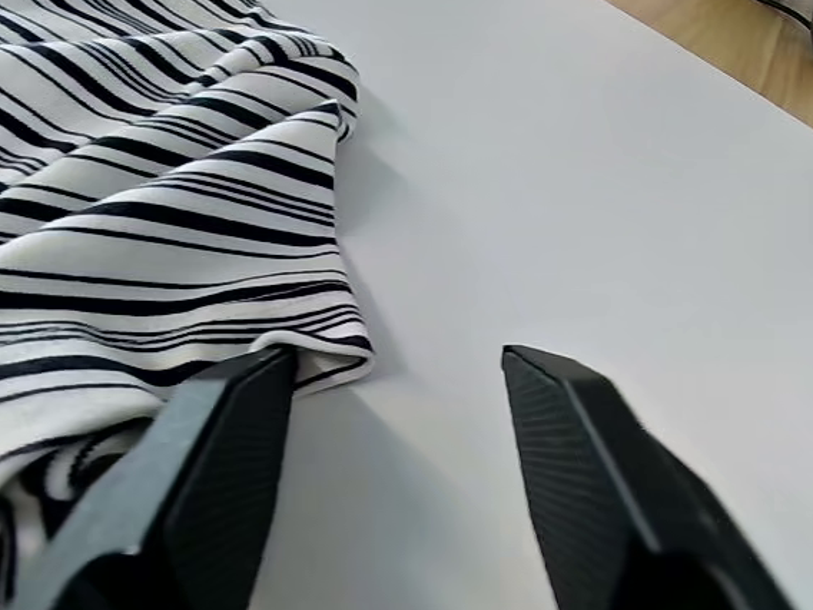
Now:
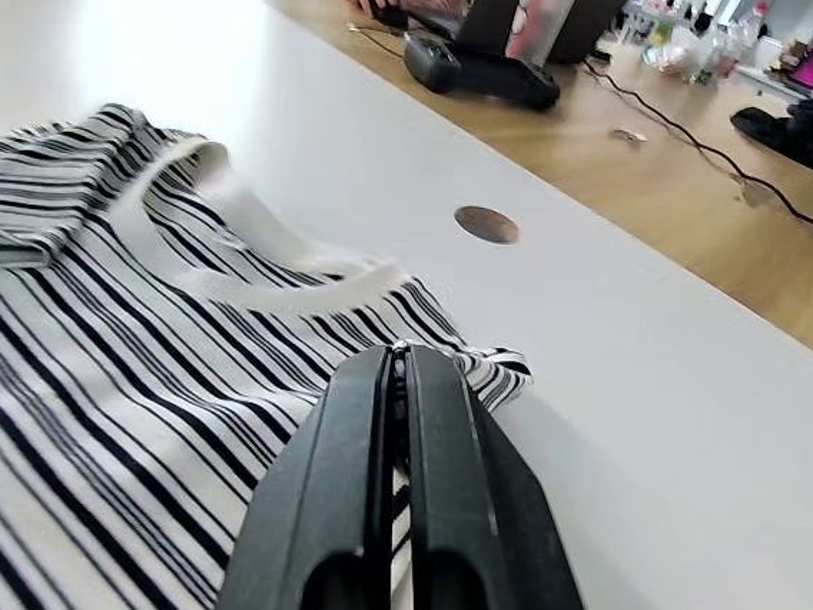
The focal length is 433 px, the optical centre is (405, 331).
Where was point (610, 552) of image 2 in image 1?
[468, 230]
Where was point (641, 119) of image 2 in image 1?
out of view
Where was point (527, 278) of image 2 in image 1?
out of view
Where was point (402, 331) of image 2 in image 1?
[186, 4]
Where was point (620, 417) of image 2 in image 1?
[489, 115]
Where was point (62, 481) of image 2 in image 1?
out of view
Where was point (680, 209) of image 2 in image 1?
out of view
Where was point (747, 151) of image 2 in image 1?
out of view
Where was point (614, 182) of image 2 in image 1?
out of view
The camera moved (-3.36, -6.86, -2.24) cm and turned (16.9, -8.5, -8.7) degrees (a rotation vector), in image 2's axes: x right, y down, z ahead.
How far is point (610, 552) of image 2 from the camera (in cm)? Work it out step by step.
In image 1: (468, 230)
Lens distortion: small
With the camera's turn undone = (468, 230) rotated by (-16.9, 8.5, 8.7) degrees = (539, 374)
Disparity in y = 374 - 552 = -178 px
Pixels from centre = 374 - 331 = 43 px
Depth = (focal length * move down - pixels from centre * move ahead) / disparity = (433 * (-6.86) - 43 * (-2.24)) / (-178) = (-2970.38 - (-96.32)) / (-178) = -2874.06 / (-178) = 16.1 cm
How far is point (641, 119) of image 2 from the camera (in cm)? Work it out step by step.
In image 1: out of view, so can't triangulate
Depth by eye: about 70.7 cm
